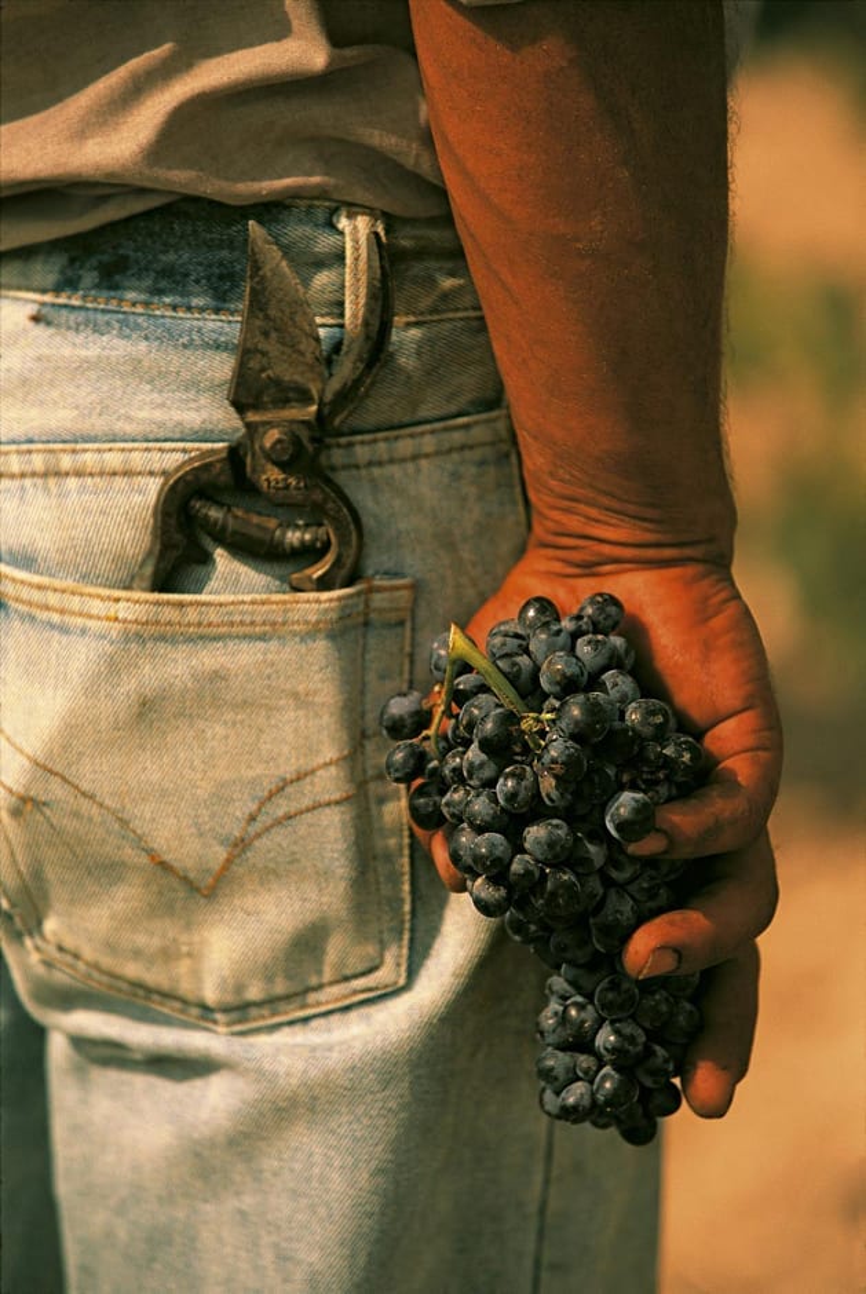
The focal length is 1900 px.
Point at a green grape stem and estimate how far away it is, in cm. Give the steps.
Position in the image: (490, 679)
Edges: (448, 657), (539, 741)
Span in pixels = √((539 - 448)² + (741 - 657)²) = 124 px
Actual span ≈ 4.2 cm
Depth = focal length × actual span / span in pixels = 1900 × 4.2 / 124 = 64.4 cm
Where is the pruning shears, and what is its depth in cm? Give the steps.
Position in the image: (280, 430)
Edges: (161, 587), (371, 223)
Span in pixels = √((371 - 161)² + (587 - 223)²) = 420 px
Actual span ≈ 15.0 cm
Depth = focal length × actual span / span in pixels = 1900 × 15.0 / 420 = 67.9 cm
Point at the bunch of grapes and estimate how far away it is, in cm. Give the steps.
Position in the image: (563, 837)
Edges: (505, 622), (642, 1143)
Span in pixels = √((642 - 505)² + (1143 - 622)²) = 539 px
Actual span ≈ 18.7 cm
Depth = focal length × actual span / span in pixels = 1900 × 18.7 / 539 = 65.9 cm
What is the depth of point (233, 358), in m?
0.682
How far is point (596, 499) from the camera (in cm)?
67.4
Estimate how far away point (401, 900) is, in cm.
73.7
